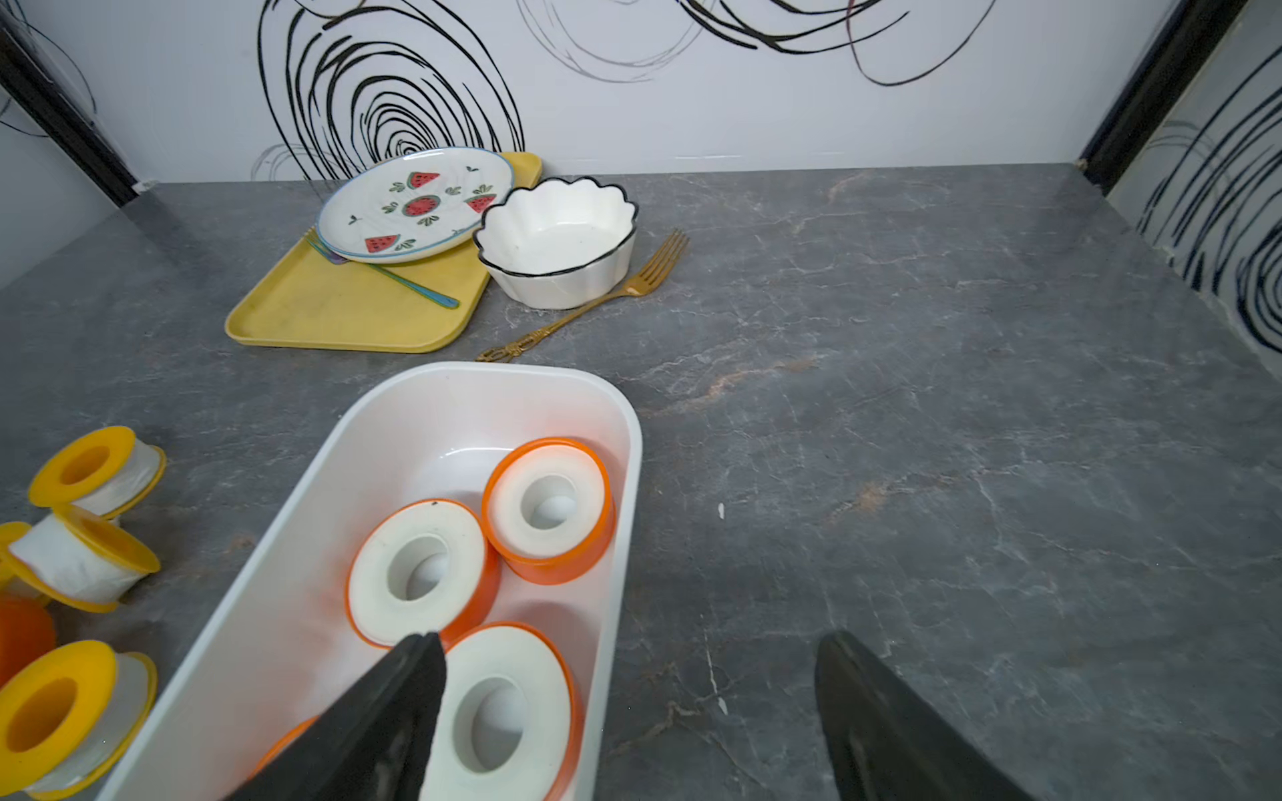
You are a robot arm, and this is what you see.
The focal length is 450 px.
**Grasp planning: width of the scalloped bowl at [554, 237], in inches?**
5.3 in

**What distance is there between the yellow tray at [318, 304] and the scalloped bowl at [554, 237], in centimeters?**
22.4 cm

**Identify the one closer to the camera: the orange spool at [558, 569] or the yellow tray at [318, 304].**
the orange spool

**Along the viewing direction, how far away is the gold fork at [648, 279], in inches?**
15.3 in

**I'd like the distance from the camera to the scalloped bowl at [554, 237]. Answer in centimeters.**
42.6 cm

